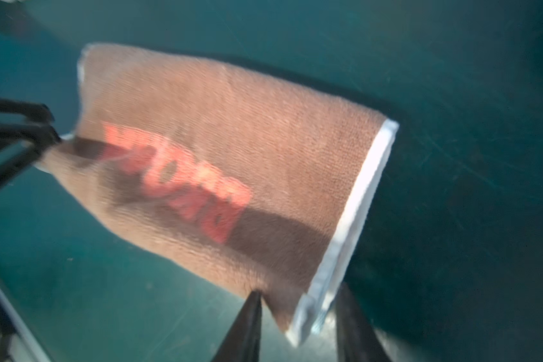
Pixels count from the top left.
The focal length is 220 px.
### To pick up the brown towel, how wide is it across? Use mm. Number only.
115

### What's the depth to the brown towel? Use mm. Number only.
138

